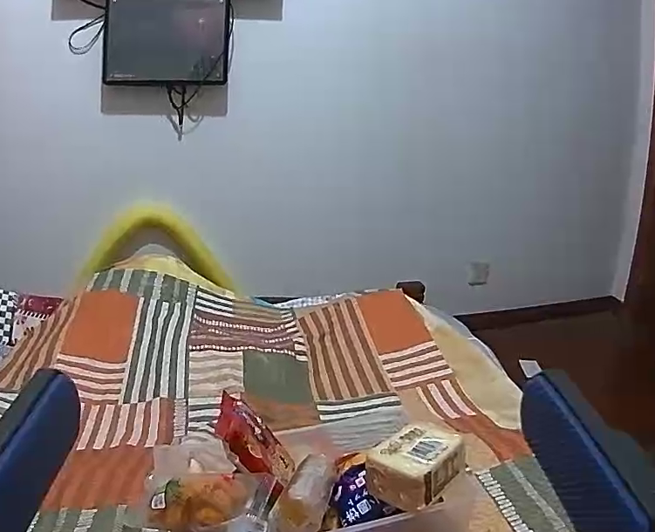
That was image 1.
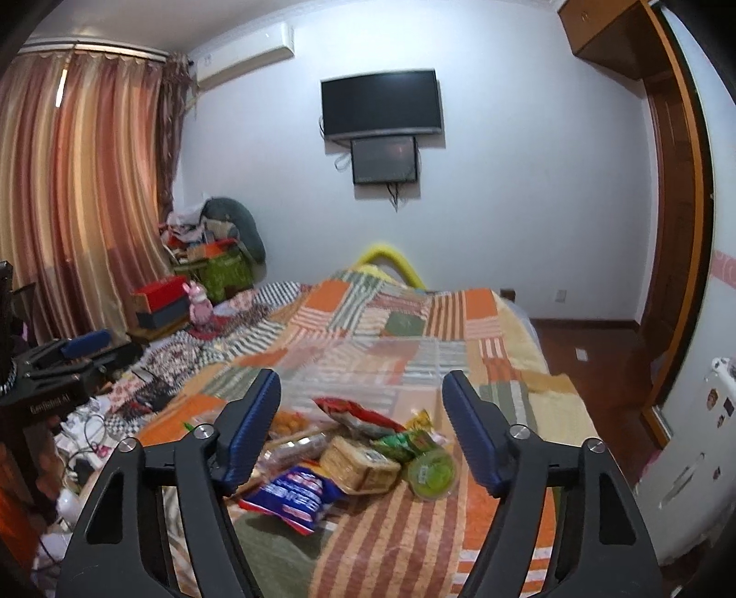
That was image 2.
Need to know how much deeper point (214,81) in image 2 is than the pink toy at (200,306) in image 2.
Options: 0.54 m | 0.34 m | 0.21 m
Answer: 0.34 m
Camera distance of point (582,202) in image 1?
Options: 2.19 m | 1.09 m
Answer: 2.19 m
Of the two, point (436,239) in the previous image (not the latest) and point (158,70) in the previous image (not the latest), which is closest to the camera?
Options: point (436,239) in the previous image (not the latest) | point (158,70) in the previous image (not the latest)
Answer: point (158,70) in the previous image (not the latest)
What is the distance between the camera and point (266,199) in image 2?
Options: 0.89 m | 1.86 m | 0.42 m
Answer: 1.86 m
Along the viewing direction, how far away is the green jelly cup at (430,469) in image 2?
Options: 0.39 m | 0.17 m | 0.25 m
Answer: 0.25 m
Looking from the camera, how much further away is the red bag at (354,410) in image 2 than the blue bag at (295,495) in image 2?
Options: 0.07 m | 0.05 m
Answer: 0.07 m
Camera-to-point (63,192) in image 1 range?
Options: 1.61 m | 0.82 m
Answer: 1.61 m
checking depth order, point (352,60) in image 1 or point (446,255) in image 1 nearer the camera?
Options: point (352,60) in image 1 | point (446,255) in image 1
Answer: point (352,60) in image 1
